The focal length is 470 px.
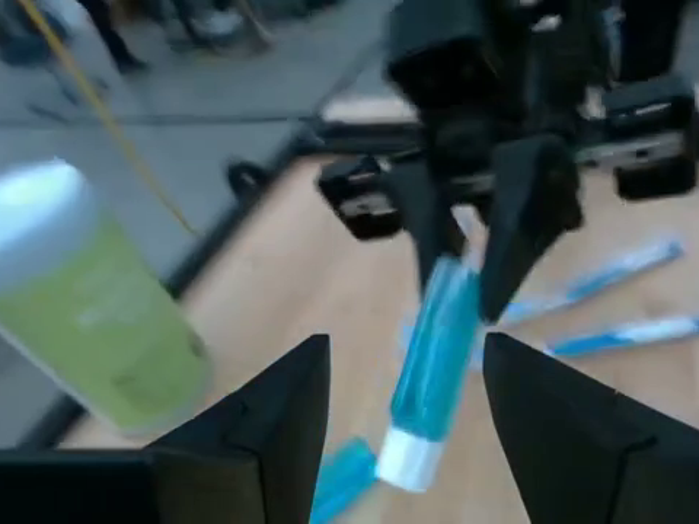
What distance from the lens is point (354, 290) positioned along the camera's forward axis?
1.562 feet

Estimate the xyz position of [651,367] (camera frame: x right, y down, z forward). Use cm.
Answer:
(22.2, 7.8, 33.9)

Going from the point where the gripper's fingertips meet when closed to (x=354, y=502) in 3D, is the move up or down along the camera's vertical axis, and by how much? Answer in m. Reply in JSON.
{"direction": "down", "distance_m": 0.147}

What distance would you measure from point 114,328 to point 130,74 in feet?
15.949

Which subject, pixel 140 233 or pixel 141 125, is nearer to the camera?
pixel 140 233

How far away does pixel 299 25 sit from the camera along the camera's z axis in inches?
166.22

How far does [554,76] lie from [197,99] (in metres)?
3.695

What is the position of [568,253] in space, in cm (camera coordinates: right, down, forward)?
(20.7, -0.8, 43.9)

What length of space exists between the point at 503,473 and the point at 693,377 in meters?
0.154

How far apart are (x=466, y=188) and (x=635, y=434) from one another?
0.634ft

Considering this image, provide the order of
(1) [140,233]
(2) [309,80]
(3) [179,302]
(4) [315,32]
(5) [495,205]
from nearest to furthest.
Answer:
(5) [495,205] < (3) [179,302] < (1) [140,233] < (2) [309,80] < (4) [315,32]

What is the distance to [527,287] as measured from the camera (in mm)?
422

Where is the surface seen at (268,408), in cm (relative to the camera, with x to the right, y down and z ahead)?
(-1.2, 2.2, 6.9)

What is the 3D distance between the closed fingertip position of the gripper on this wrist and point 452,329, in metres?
0.064

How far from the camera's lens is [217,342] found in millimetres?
470

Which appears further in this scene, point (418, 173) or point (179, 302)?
point (179, 302)

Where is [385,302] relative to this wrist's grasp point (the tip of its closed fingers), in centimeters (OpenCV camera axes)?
(2.2, 1.8, 34.5)

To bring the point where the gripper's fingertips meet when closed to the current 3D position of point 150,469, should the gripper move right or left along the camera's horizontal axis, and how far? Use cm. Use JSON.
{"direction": "left", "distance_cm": 2.8}

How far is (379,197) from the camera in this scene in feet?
0.886

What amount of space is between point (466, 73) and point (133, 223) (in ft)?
8.186

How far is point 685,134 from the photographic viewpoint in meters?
0.188

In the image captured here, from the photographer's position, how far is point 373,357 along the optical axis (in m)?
0.410

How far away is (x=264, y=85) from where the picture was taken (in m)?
3.380

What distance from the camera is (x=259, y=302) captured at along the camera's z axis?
1.635ft

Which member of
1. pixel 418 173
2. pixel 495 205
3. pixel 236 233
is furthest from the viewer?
pixel 236 233

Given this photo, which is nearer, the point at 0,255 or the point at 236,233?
the point at 0,255

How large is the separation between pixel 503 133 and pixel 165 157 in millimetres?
2996
